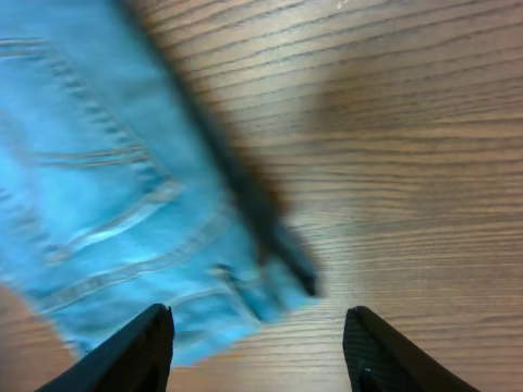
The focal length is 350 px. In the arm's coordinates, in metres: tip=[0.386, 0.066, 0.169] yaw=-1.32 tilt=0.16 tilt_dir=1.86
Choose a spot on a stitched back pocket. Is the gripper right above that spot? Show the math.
Stitched back pocket: pixel (48, 154)
Going straight down, the gripper lands at: (298, 140)
Offset right in the picture ≈ -0.173 m
Offset up in the picture ≈ -0.008 m
Picture right, in the arm's axes = (cos(yaw), sin(yaw)) = (cos(-1.32), sin(-1.32)) = (0.248, -0.969)
Picture up, in the arm's axes = (-sin(yaw), cos(yaw)) = (0.969, 0.248)
Move = offset right · picture right + offset up · picture up = -0.173 · (0.248, -0.969) + (-0.008) · (0.969, 0.248) = (-0.051, 0.166) m
New position = tip + move = (0.386, 0.066) + (-0.051, 0.166) = (0.335, 0.232) m
Length of the move = √((-0.051)² + 0.166²) = 0.174 m
Lined up (within 0.02 m)? 0.174 ≥ 0.02, so no
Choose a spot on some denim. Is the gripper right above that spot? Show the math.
Denim: pixel (116, 221)
Going straight down, the gripper lands at: (298, 140)
Offset right in the picture ≈ -0.127 m
Offset up in the picture ≈ -0.055 m
Picture right, in the arm's axes = (cos(yaw), sin(yaw)) = (cos(-1.32), sin(-1.32)) = (0.248, -0.969)
Picture up, in the arm's axes = (-sin(yaw), cos(yaw)) = (0.969, 0.248)
Move = offset right · picture right + offset up · picture up = -0.127 · (0.248, -0.969) + (-0.055) · (0.969, 0.248) = (-0.085, 0.109) m
New position = tip + move = (0.386, 0.066) + (-0.085, 0.109) = (0.301, 0.175) m
Length of the move = √((-0.085)² + 0.109²) = 0.138 m
Lined up (within 0.02 m)? 0.138 ≥ 0.02, so no
